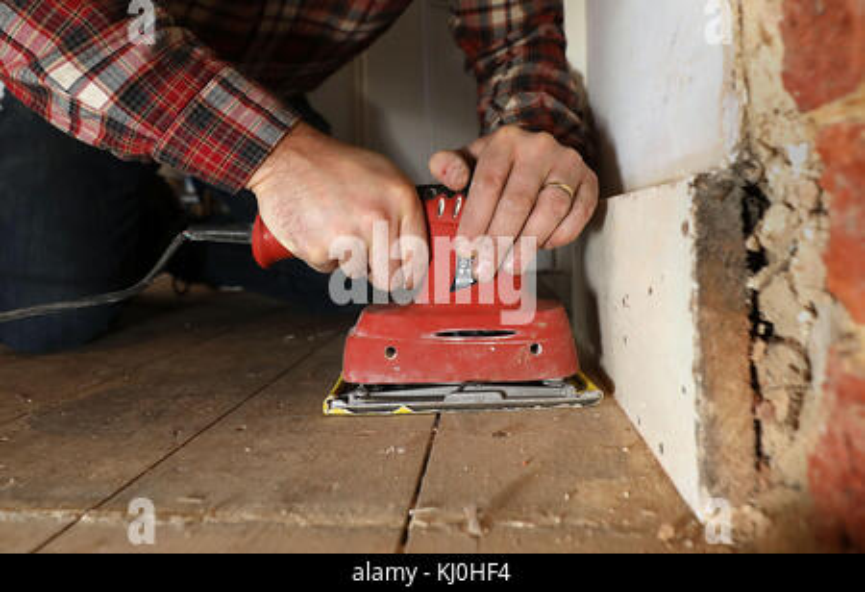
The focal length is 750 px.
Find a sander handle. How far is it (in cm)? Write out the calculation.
Position in the image: (279, 252)
Endpoints: (252, 250), (456, 193)
Apparent span = sqrt((456 - 252)^2 + (250 - 193)^2) = 212 px
Actual span ≈ 15.0 cm
Distance from the camera = focal length * actual span / apparent span = 750 * 15.0 / 212 = 53.1 cm
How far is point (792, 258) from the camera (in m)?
0.348
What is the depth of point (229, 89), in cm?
49.6
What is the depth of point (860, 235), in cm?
31.7
